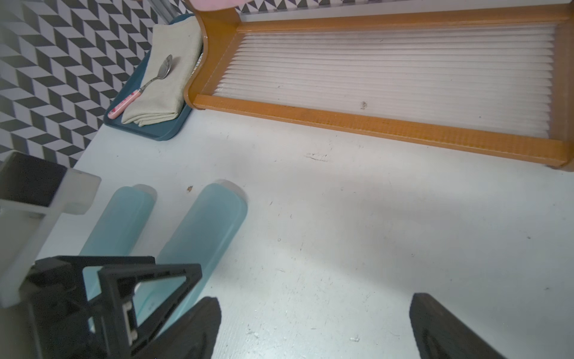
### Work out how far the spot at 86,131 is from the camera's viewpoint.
The camera is 473 millimeters from the spot at 86,131.

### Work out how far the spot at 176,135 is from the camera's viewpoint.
The camera is 351 millimeters from the spot at 176,135.

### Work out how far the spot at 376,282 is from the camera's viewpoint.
The camera is 200 millimeters from the spot at 376,282.

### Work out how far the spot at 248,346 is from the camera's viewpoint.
The camera is 208 millimeters from the spot at 248,346.

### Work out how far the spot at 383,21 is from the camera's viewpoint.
The camera is 297 millimeters from the spot at 383,21.

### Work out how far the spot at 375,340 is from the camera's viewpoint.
The camera is 184 millimeters from the spot at 375,340.

